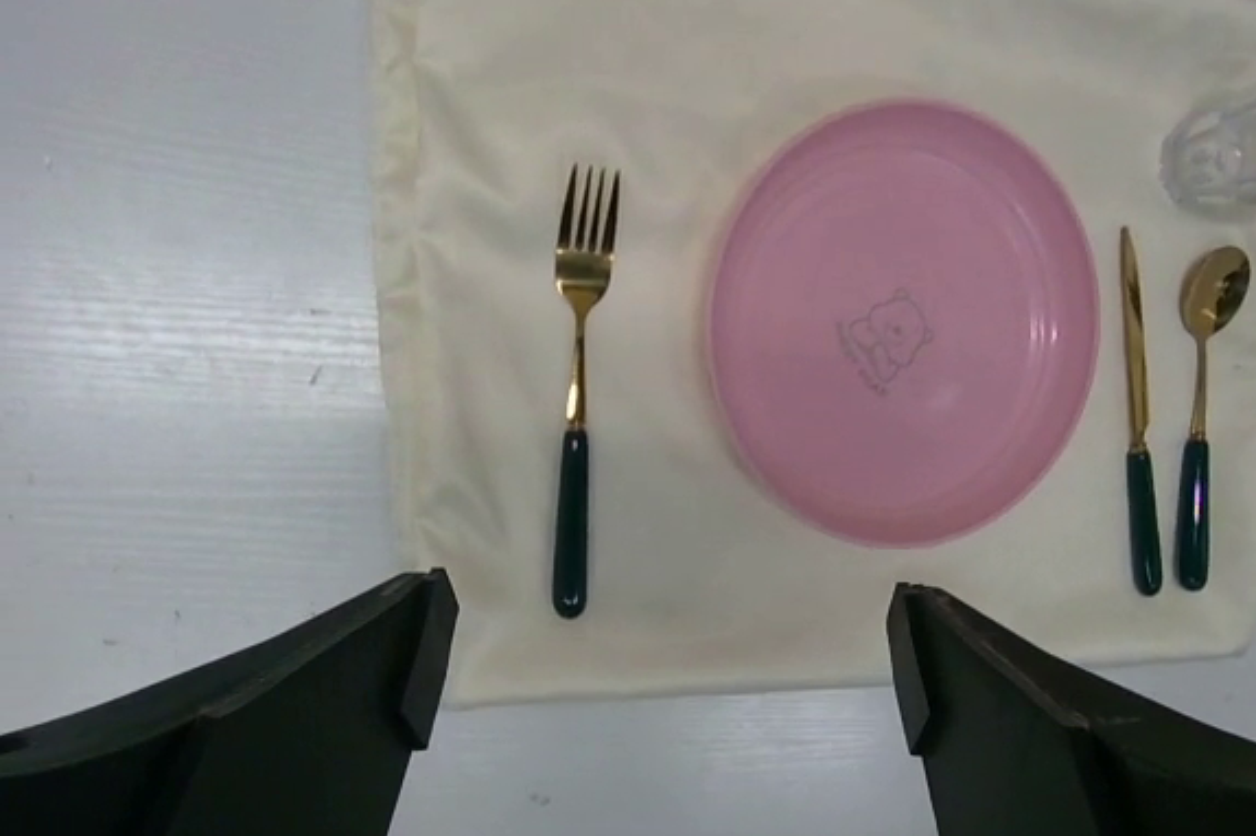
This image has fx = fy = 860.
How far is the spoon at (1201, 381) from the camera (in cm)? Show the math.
Actual size ≈ 16.8 cm
Edges: (1176, 561), (1221, 249)
Size in pixels = √((1221 - 1176)² + (561 - 249)²) = 315 px
Distance = focal length × actual size / size in pixels = 860 × 16.8 / 315 = 45.9 cm
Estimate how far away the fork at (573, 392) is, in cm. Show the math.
Actual size ≈ 18.7 cm
Edges: (555, 606), (592, 170)
Size in pixels = √((592 - 555)² + (606 - 170)²) = 438 px
Distance = focal length × actual size / size in pixels = 860 × 18.7 / 438 = 36.7 cm
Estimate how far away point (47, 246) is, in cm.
31.2
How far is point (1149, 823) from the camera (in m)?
0.068
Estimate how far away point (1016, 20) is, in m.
0.398
